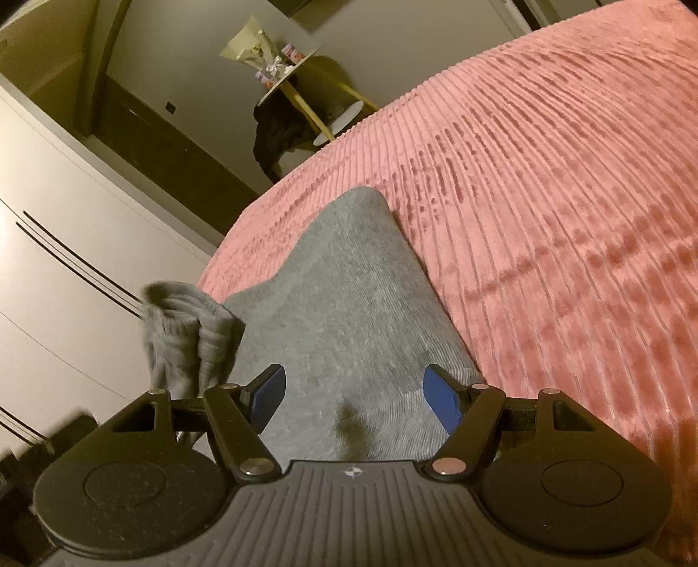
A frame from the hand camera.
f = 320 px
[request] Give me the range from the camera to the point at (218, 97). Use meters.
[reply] I'd estimate 2.051 meters.
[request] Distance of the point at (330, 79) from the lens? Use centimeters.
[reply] Its depth is about 168.9 centimeters.
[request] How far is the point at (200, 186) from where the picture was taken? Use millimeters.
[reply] I'd estimate 2893 millimeters.
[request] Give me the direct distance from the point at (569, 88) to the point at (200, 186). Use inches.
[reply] roughly 129.6 inches
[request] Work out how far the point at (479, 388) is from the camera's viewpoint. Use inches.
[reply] The depth is 3.7 inches.
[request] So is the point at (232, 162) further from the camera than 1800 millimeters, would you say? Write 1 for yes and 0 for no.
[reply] 1
